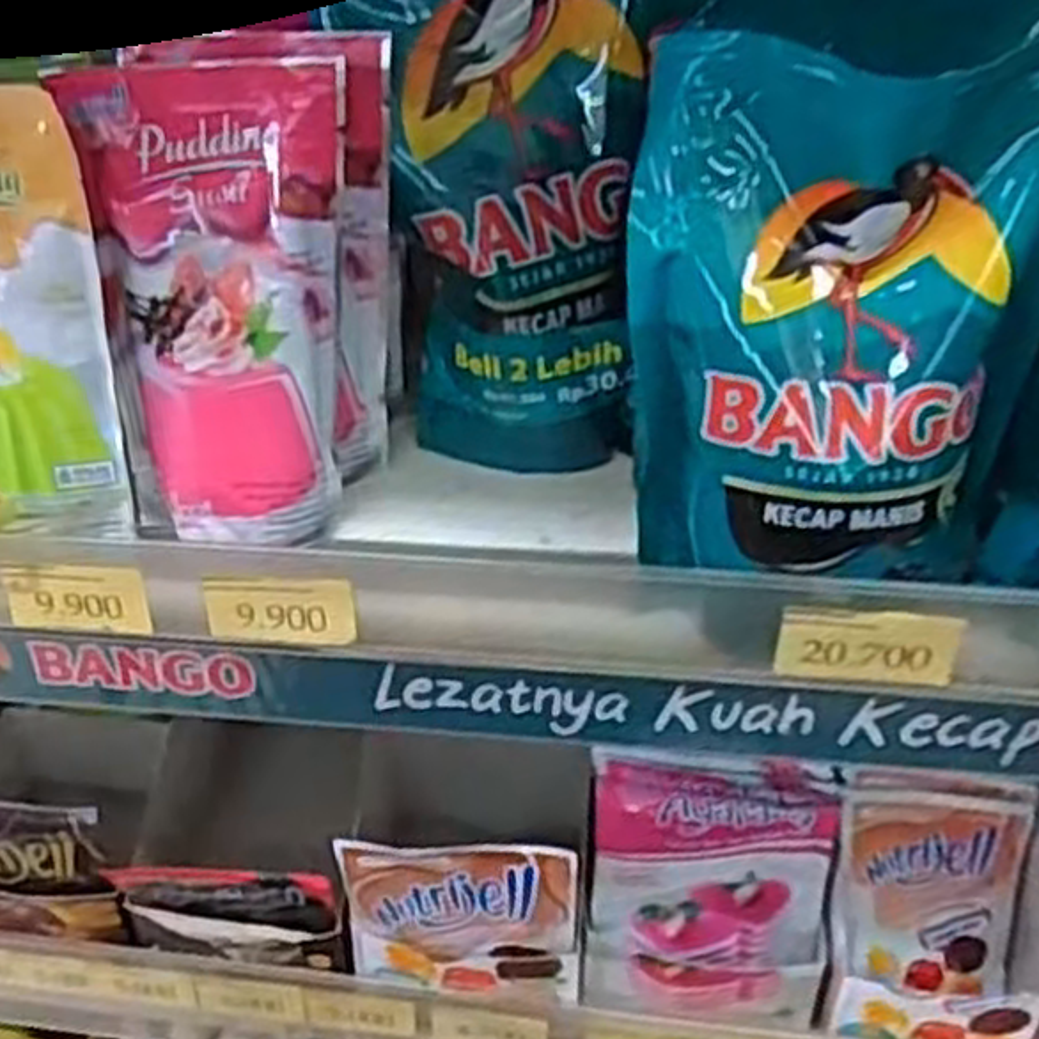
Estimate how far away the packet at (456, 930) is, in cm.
53.8
